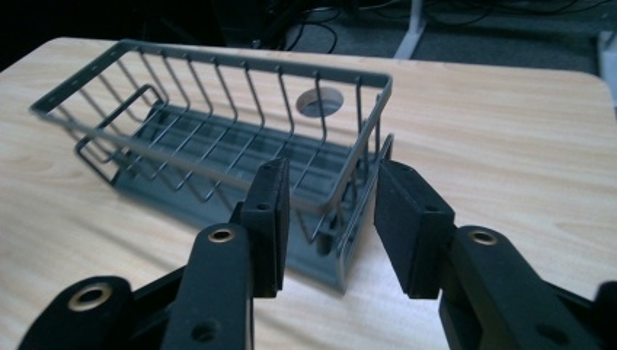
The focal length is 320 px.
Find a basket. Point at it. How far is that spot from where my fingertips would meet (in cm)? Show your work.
Where the fingertips would meet: pixel (333, 193), depth ≈ 11.2 cm
Basket: pixel (176, 115), depth ≈ 29.5 cm
Ahead = object depth − fingertip depth = 29.5 − 11.2 = 18.3 cm
Right of the fingertips ≈ -13.1 cm
Down from the fingertips ≈ -6.1 cm
Distance = √(ahead² + right² + down²) = √(18.3² + (-13.1)² + (-6.1)²) = 23.3 cm
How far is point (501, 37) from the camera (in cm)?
137.3
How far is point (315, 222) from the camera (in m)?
0.190
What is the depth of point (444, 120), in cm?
28.4
